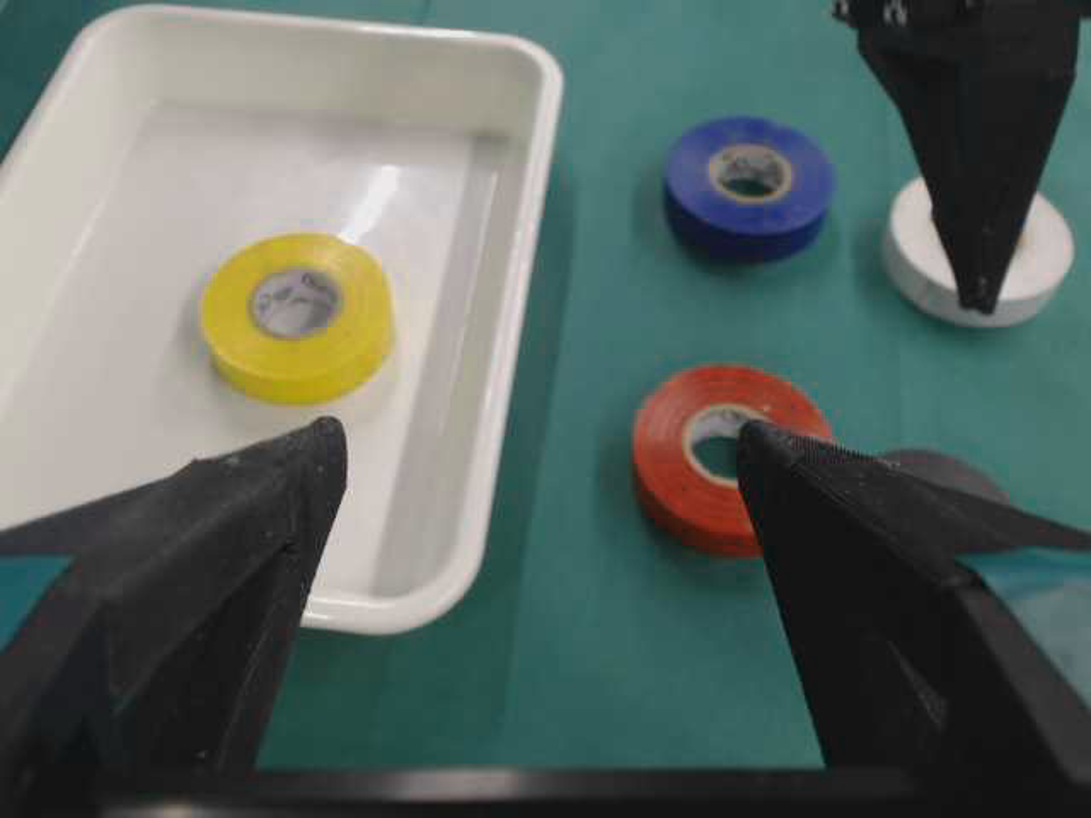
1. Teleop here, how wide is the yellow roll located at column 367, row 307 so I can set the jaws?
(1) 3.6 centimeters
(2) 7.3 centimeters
2
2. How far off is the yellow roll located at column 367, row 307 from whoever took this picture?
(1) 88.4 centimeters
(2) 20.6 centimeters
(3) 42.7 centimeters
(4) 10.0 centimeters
3
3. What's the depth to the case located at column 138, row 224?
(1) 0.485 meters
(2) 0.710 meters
1
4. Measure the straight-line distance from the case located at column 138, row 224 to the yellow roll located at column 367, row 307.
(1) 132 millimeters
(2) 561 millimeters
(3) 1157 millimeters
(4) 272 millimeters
1
